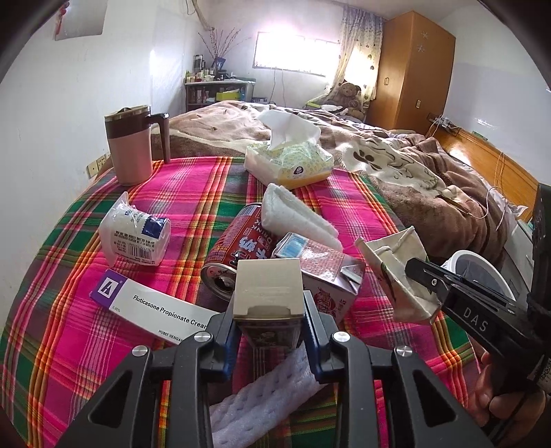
**Question:** Now determine: the pink mug at pixel (131, 148) or the folded white towel at pixel (295, 214), which is farther from the camera?
**Answer:** pink mug

**Question:** For this image, is the camera closer to the tissue pack at pixel (289, 161) or not, when compared with the pink carton at pixel (320, 272)?
**Answer:** no

**Question:** Depth reading at the small box at pixel (267, 282)? (in centimeters) Digits only.
**Answer:** 9.3

